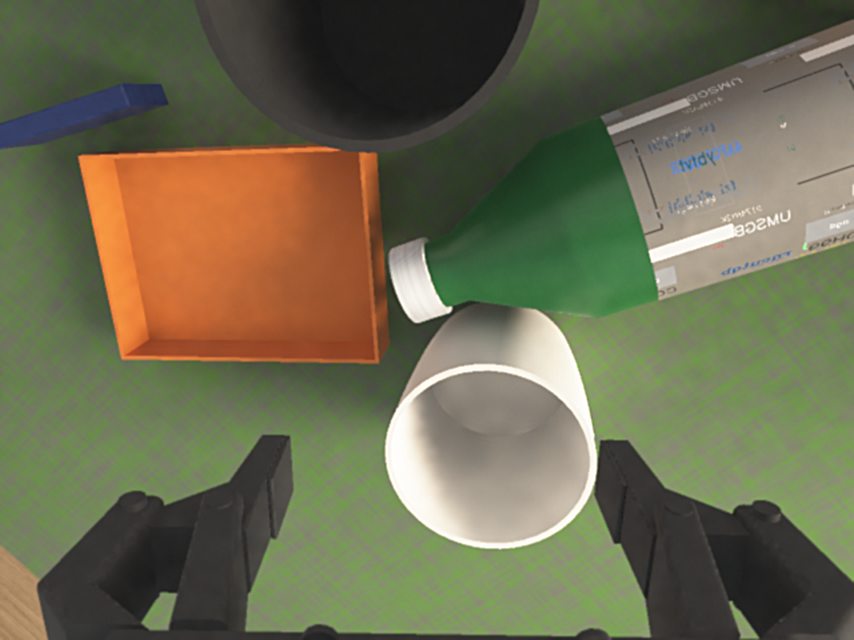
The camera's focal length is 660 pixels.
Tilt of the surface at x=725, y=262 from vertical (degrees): 52
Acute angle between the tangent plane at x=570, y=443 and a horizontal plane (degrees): 88
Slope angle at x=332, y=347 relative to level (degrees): 89
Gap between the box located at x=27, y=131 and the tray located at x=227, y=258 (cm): 1.1
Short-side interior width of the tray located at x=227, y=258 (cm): 8.6
